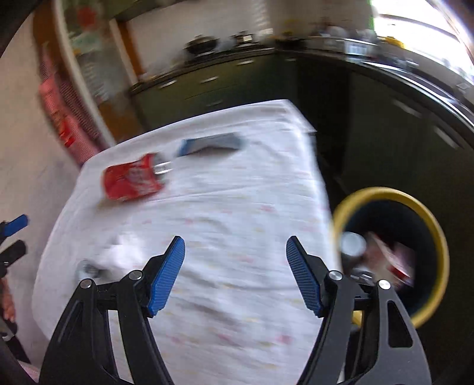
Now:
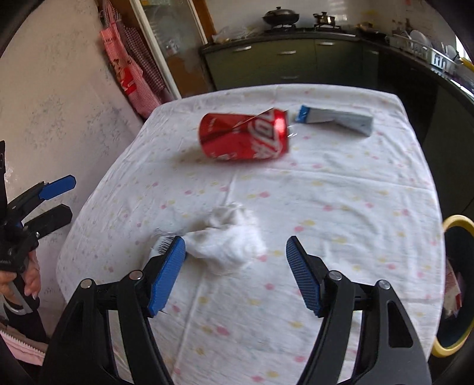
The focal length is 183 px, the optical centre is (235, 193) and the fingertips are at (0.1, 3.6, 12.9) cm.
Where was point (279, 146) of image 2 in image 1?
[152, 183]
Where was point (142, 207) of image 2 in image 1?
[79, 247]
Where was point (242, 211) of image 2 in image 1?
[126, 235]
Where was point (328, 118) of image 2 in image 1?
[203, 145]
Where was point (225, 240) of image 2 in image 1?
[109, 254]
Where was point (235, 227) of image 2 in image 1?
[118, 245]
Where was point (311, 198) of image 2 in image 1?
[177, 217]
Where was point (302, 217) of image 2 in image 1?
[169, 233]
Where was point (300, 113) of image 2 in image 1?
[182, 147]
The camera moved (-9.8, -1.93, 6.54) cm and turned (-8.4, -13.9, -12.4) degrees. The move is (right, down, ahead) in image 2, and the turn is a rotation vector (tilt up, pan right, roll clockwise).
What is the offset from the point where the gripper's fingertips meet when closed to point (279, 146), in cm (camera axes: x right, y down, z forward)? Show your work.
Match in image 1: (152, 183)
Lens distortion: too large to triangulate
Estimated depth ≈ 19.2 cm
Right of the camera ≈ 4.9 cm
Down from the camera ≈ -5.2 cm
From the fingertips = (right, down, depth) - fingertips = (4.9, -5.2, 19.2) - (0.1, 3.6, 12.9) = (4.8, -8.8, 6.3) cm
Is that point where the fingertips would close? no
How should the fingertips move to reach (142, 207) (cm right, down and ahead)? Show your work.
Match in image 1: (79, 247)
Lens distortion: too large to triangulate
Estimated depth ≈ 23.7 cm
Right of the camera ≈ -13.3 cm
Down from the camera ≈ 1.9 cm
From the fingertips = (right, down, depth) - fingertips = (-13.3, 1.9, 23.7) - (0.1, 3.6, 12.9) = (-13.4, -1.7, 10.8) cm
Is that point where the fingertips would close? no
